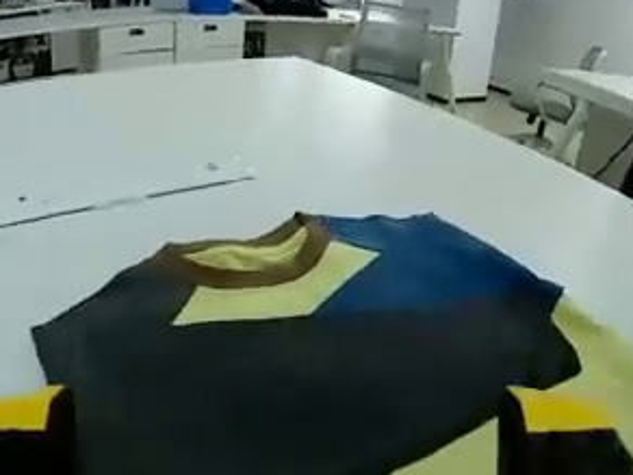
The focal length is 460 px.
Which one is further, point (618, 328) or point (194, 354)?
point (618, 328)

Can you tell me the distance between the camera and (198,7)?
221.4cm

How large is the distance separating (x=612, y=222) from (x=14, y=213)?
0.636m

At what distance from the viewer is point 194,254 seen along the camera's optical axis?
1.071 feet

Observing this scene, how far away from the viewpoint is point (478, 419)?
22.5 cm

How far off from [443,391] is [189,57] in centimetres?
225.4

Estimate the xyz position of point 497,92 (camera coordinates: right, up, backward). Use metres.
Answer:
(2.088, 1.613, -4.766)

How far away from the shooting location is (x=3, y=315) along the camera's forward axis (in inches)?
9.77

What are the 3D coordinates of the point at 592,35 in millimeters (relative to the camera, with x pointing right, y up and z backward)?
(2882, 1983, -3751)

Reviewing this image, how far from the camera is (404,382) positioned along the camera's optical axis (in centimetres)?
24.4

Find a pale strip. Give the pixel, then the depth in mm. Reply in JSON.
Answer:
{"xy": [109, 196], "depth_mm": 399}

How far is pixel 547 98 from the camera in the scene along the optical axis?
2702 millimetres

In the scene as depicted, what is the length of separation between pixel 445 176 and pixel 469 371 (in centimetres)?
31.1

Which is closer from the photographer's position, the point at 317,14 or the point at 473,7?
the point at 317,14

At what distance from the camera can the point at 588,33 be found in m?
3.782

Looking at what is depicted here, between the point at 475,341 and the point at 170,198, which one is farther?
the point at 170,198

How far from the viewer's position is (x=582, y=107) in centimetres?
193.1

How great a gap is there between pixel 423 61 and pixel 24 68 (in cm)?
344.2
